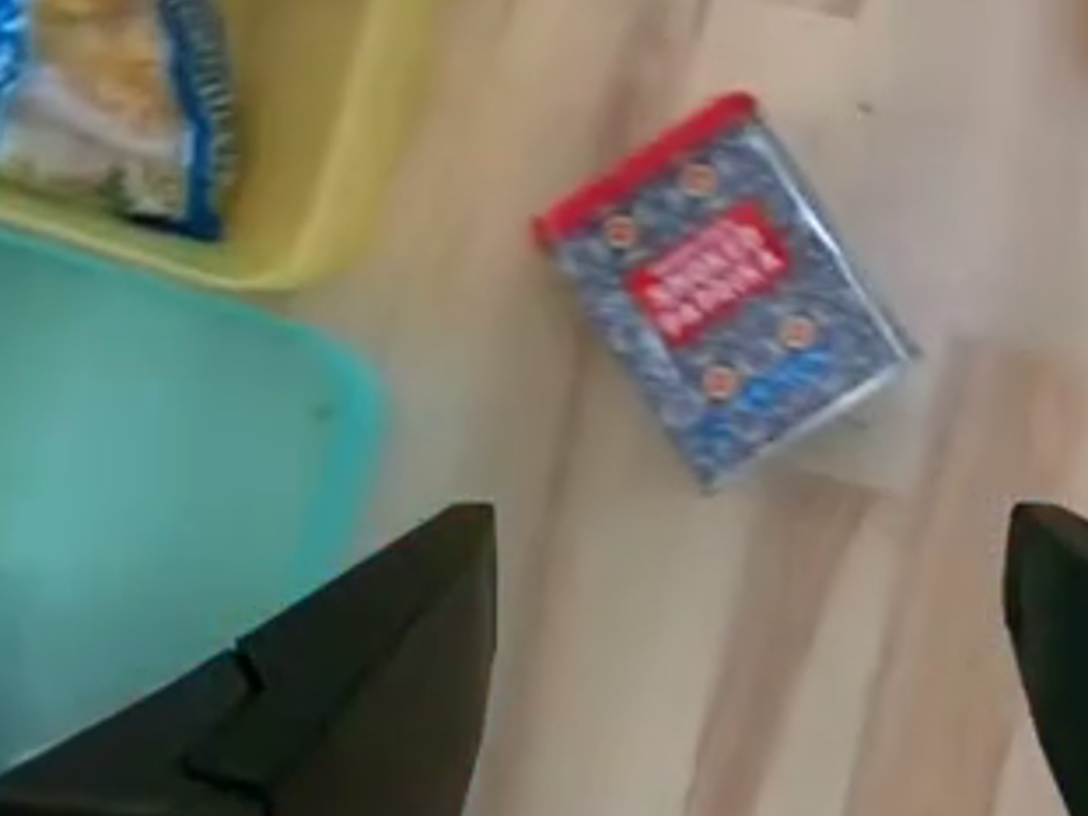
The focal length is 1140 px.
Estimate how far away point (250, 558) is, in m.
0.327
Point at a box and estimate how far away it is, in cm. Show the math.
Pixel: (725, 288)
Edge pixels: (637, 156), (817, 427)
Span in the image = √((817 − 637)² + (427 − 156)²) = 325 px
True span ≈ 8.0 cm
Distance from the camera = focal length × true span / span in the image = 1140 × 8.0 / 325 = 28.1 cm
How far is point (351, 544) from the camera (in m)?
0.326
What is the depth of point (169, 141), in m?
0.296
